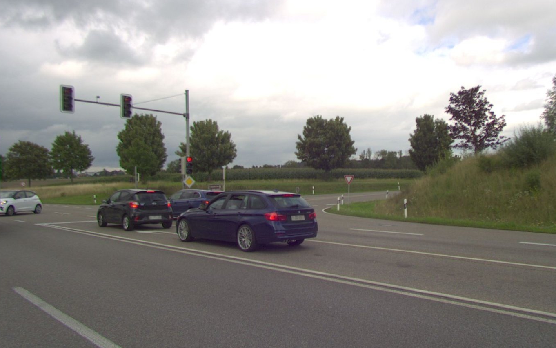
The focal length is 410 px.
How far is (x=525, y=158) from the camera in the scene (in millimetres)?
21665

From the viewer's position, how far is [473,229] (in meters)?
15.4

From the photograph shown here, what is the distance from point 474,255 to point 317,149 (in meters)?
60.2

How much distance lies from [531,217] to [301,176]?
58.3m

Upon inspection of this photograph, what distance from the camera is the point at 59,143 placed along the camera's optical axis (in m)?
70.3

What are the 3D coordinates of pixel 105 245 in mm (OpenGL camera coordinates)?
(-4594, -1873, -11360)

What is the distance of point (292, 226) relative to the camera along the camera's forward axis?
372 inches

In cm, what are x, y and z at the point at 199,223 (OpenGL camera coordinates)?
(-208, -130, -1108)

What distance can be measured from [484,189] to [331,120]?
42.4m

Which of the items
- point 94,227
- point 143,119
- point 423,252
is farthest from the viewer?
point 143,119

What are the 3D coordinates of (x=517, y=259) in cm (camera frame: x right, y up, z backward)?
(502, -173, -807)

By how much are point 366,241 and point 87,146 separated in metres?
71.1

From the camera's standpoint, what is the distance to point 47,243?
12.2 m

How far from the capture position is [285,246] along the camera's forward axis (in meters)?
10.7

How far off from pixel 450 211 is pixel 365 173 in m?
56.1

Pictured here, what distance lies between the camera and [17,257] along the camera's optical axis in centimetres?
957

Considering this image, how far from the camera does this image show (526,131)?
2231 cm

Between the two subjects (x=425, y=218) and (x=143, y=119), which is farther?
(x=143, y=119)

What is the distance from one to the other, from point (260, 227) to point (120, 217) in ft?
26.4

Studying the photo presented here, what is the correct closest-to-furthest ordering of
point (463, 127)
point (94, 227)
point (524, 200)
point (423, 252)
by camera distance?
point (423, 252), point (94, 227), point (524, 200), point (463, 127)

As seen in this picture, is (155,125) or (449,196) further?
(155,125)

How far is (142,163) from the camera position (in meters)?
54.1

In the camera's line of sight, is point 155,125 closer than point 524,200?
No
